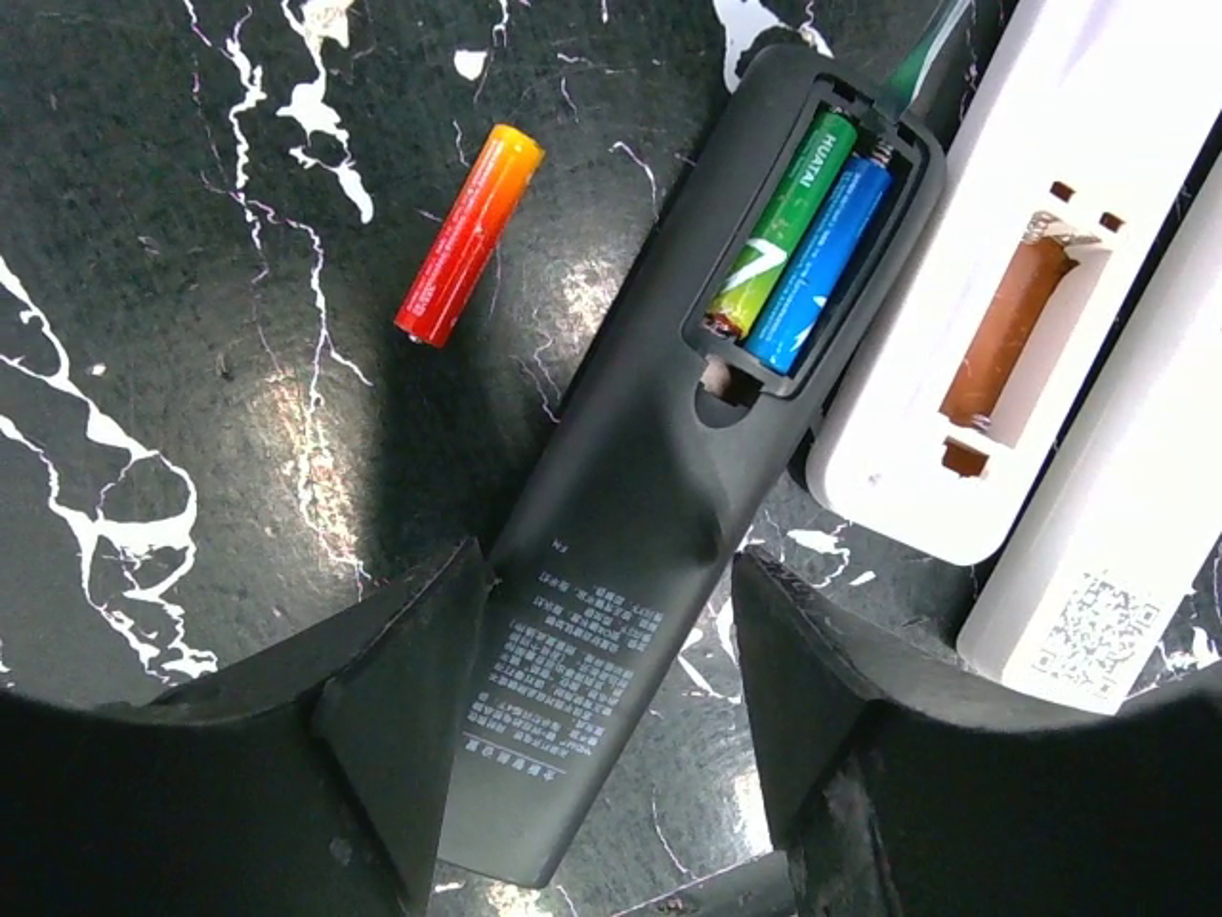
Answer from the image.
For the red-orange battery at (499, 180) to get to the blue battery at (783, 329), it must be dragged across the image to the right.
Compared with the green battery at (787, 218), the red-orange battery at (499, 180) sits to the left in the photo.
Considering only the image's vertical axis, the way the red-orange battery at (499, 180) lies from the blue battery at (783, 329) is up.
